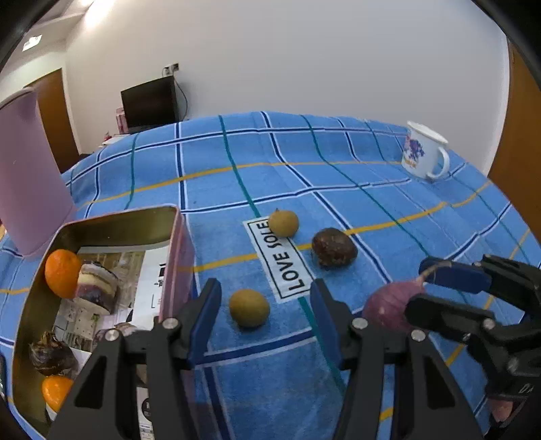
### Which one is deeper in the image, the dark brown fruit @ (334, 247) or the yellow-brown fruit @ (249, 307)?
dark brown fruit

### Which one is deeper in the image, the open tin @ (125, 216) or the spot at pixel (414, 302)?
open tin @ (125, 216)

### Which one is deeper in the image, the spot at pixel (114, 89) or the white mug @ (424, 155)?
spot at pixel (114, 89)

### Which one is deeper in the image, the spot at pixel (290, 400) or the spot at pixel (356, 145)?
spot at pixel (356, 145)

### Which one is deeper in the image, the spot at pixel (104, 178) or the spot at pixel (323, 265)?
spot at pixel (104, 178)

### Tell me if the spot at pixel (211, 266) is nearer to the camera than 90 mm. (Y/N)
N

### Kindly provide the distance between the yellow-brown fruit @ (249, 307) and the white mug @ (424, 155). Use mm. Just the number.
411

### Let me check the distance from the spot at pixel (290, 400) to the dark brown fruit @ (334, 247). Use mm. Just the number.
117

